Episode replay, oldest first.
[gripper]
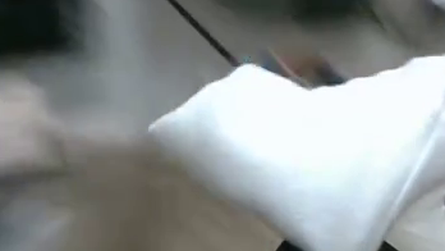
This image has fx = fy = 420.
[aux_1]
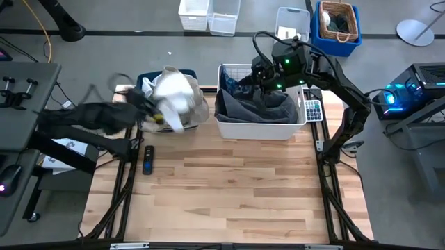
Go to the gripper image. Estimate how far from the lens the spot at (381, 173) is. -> approximately 8.1 centimetres
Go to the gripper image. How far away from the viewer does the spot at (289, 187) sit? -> approximately 8.6 centimetres
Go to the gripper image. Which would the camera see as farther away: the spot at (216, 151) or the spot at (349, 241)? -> the spot at (216, 151)
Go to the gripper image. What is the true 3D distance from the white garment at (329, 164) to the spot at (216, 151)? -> approximately 2.7 centimetres
